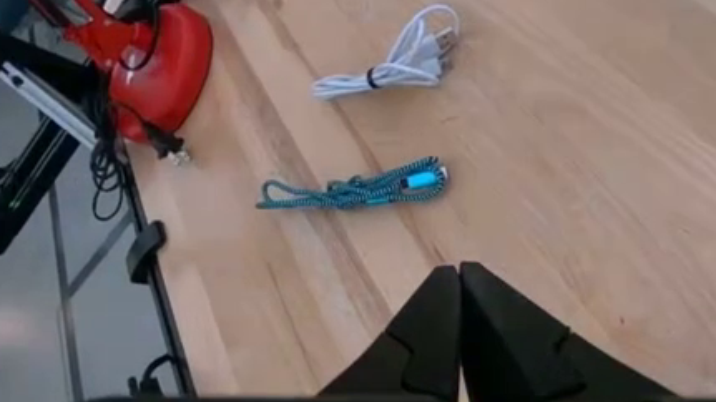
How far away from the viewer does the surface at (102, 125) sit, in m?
0.575m
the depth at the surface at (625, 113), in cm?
26.6cm
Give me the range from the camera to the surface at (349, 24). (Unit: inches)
16.5in
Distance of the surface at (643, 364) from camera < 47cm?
Yes
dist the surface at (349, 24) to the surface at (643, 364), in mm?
312mm
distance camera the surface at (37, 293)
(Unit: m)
2.705m
